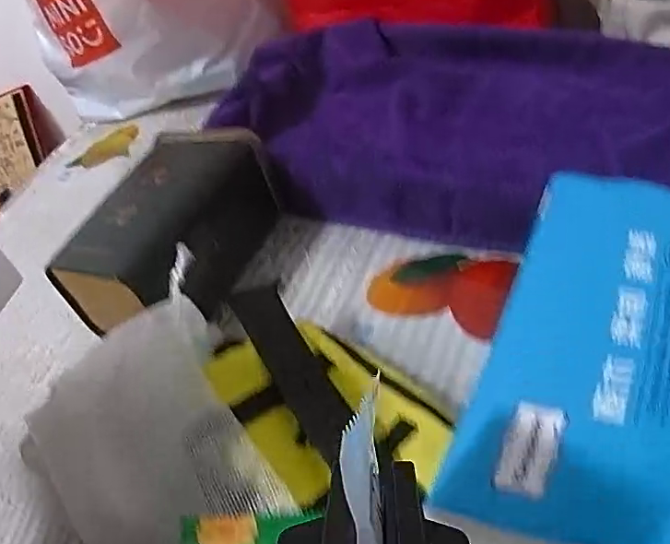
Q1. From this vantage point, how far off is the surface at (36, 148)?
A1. 85.7 centimeters

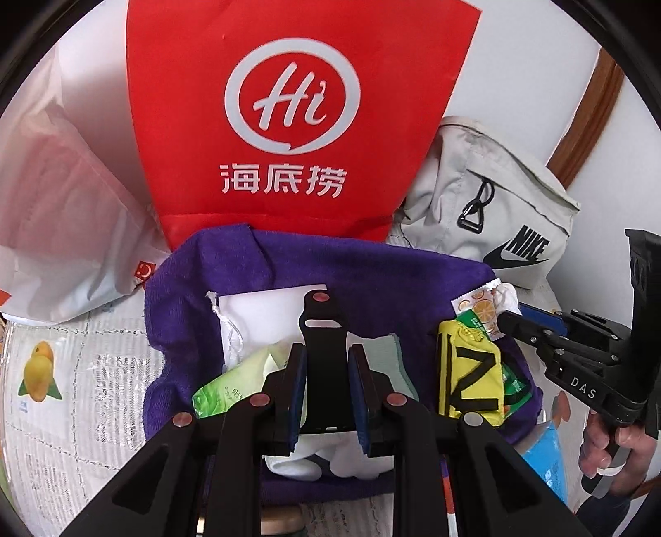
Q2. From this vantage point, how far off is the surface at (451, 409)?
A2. 17.2 centimeters

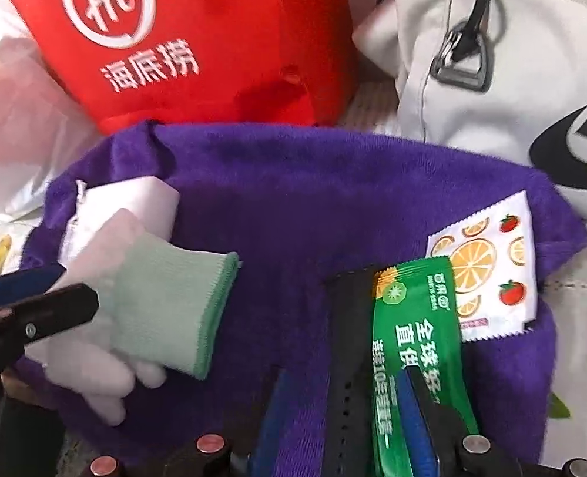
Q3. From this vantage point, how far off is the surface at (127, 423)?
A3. 16.4 centimeters

